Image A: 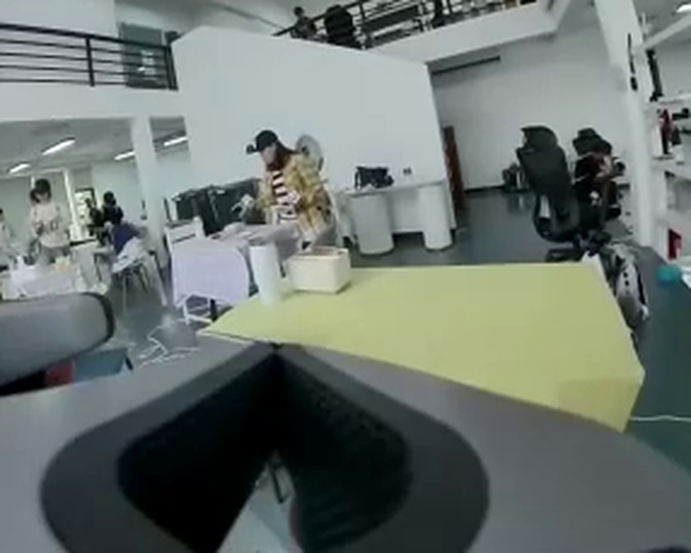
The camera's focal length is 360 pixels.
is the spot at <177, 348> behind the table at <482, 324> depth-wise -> Yes
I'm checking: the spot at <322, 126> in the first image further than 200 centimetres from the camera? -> Yes
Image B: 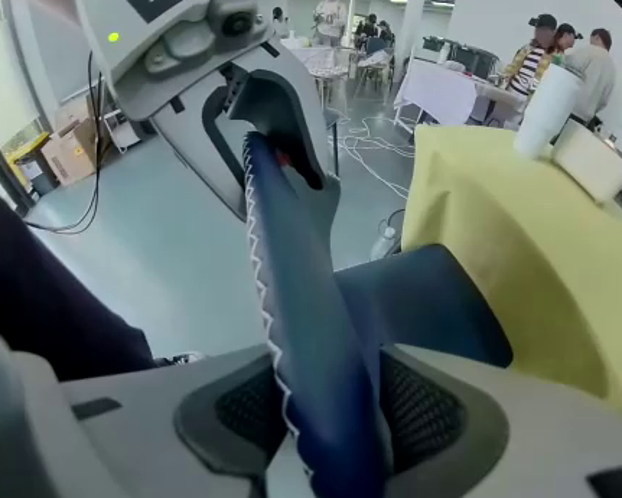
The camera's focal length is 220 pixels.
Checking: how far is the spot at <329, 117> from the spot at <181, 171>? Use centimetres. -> 127
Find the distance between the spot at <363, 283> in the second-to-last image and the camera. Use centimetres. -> 139
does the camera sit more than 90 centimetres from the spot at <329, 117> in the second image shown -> Yes
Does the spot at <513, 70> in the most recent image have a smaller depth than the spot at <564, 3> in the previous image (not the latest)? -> Yes
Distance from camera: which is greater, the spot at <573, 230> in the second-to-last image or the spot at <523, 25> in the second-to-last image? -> spot at <523, 25> in the second-to-last image
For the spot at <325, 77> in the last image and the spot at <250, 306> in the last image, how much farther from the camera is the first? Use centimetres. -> 73
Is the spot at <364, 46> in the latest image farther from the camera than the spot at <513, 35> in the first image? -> No
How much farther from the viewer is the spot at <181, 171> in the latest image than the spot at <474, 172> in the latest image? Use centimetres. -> 133
